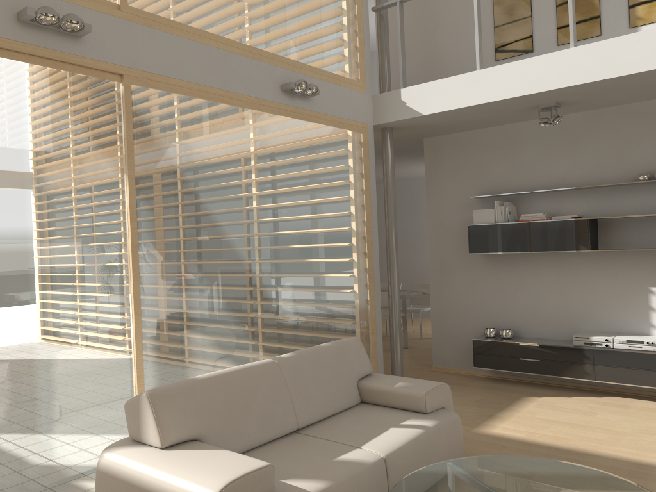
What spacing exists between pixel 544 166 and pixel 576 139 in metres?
0.39

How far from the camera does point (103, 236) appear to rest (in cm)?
347

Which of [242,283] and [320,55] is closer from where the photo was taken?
[242,283]

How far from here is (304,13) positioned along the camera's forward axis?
16.3 feet

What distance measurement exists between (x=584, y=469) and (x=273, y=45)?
3.72 m

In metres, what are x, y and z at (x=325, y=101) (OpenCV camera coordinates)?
(-0.03, -1.31, 5.15)

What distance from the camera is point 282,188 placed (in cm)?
468

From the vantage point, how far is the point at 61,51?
3279 mm

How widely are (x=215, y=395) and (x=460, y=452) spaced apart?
1.64 metres

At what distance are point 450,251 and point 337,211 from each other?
181cm

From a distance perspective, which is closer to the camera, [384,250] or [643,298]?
[643,298]

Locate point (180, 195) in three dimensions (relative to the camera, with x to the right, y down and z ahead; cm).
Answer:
(-101, -34, 390)

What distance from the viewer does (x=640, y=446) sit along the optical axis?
401 centimetres

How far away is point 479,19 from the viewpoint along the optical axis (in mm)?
5086

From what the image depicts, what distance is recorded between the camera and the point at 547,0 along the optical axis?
5.69 m

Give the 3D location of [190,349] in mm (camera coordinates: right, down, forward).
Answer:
(-948, 714, 3918)

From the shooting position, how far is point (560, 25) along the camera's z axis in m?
5.61

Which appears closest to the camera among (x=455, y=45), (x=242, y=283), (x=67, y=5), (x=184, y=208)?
(x=67, y=5)

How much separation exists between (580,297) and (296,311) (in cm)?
286

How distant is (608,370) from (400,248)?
6334 mm

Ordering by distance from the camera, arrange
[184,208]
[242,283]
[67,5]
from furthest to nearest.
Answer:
[242,283], [184,208], [67,5]

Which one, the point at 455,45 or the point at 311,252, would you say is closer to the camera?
the point at 311,252

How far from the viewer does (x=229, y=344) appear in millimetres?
4187
